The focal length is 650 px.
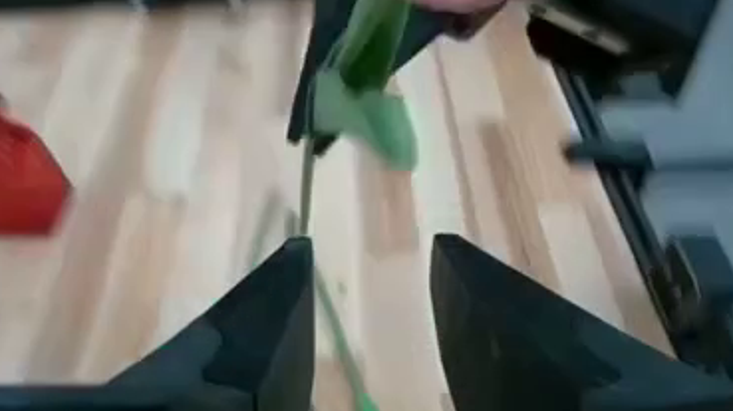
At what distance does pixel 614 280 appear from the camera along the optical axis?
44.0 centimetres

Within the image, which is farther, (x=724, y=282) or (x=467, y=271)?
(x=724, y=282)

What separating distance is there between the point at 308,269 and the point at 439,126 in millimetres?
464

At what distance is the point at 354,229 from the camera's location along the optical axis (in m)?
0.473

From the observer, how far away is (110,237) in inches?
18.63

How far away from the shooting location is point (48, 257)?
461 millimetres

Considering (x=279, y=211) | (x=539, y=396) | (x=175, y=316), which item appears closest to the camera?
(x=539, y=396)

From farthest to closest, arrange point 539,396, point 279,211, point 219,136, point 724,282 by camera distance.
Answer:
point 219,136
point 279,211
point 724,282
point 539,396

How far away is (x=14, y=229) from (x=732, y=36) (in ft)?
7.545

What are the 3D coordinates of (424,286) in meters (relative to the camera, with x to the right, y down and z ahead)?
(0.037, 0.054, 0.439)

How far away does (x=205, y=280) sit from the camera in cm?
44.5

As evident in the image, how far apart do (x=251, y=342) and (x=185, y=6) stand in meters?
0.695

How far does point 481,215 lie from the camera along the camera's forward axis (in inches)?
18.86

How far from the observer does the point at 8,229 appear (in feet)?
1.530

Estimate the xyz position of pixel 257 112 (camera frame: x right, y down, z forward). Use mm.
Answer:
(-98, -84, 566)

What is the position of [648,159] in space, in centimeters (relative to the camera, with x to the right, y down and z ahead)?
(21.5, -3.6, 50.6)

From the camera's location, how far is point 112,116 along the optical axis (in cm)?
56.7

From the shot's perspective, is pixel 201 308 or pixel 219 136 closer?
pixel 201 308

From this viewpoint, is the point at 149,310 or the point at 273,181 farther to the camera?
the point at 273,181

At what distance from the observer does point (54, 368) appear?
403 millimetres

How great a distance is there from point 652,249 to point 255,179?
0.960 feet

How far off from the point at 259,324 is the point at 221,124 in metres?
0.505

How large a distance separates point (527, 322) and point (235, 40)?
2.022 feet
